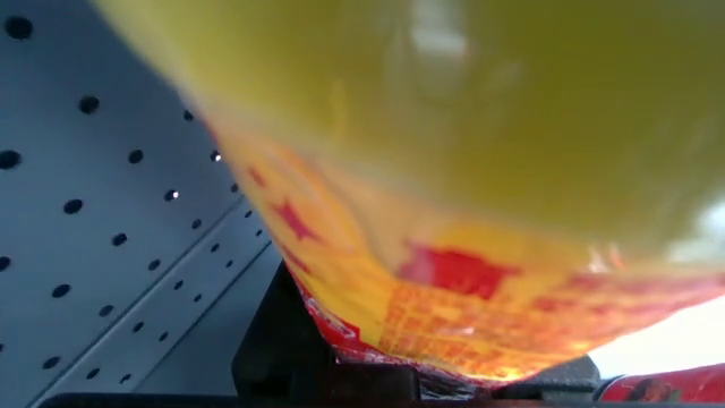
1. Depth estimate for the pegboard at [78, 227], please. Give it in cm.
I'd estimate 12.2 centimetres.
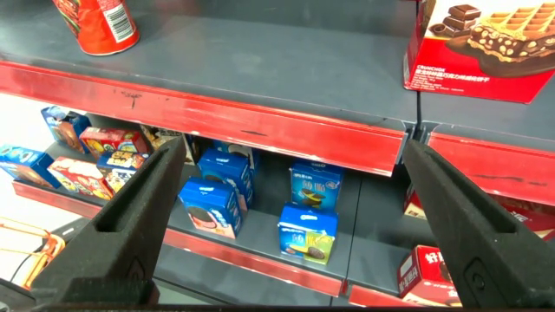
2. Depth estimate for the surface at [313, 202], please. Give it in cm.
I'd estimate 59.1 centimetres.
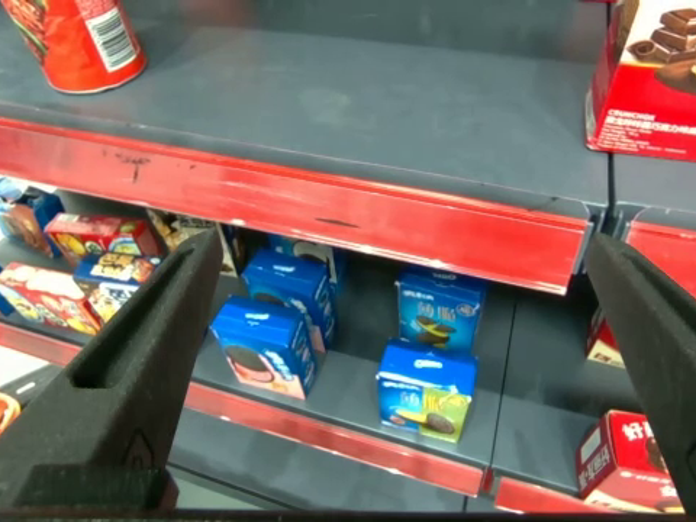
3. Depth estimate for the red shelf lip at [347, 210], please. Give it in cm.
I'd estimate 26.9 centimetres.
